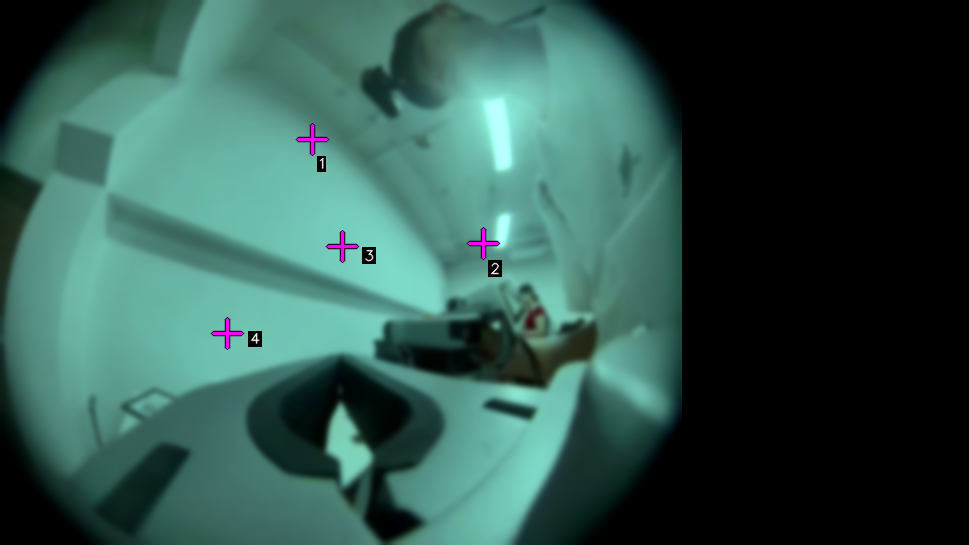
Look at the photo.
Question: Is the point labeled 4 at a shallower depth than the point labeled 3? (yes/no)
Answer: Yes.

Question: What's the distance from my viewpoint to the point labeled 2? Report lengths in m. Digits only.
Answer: 3.24

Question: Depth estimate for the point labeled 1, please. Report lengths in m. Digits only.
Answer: 1.12

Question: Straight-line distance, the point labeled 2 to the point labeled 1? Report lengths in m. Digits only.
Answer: 4.38

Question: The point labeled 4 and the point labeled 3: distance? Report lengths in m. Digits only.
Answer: 0.90

